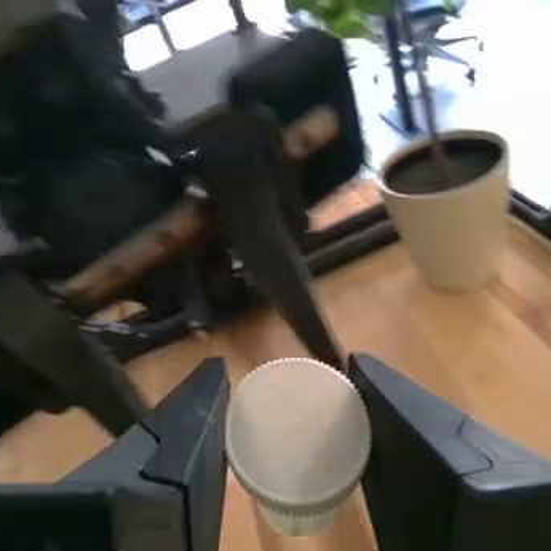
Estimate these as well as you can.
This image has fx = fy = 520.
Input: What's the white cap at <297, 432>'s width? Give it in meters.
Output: 0.025 metres.
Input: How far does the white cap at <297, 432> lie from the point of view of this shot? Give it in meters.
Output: 0.087 metres.
